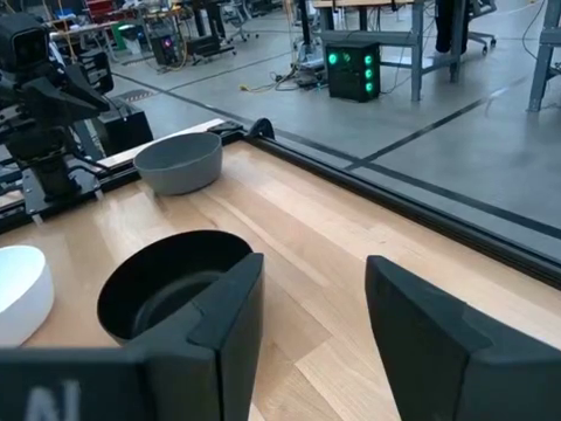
### Please tell me the depth of point (x=524, y=163) as seen from the camera.
224 cm.

### Could you estimate how far point (x=479, y=85) is from the camera?
352 cm.

### Tell me how far into the scene point (x=53, y=49) sits, measured from the camera.
48 cm.

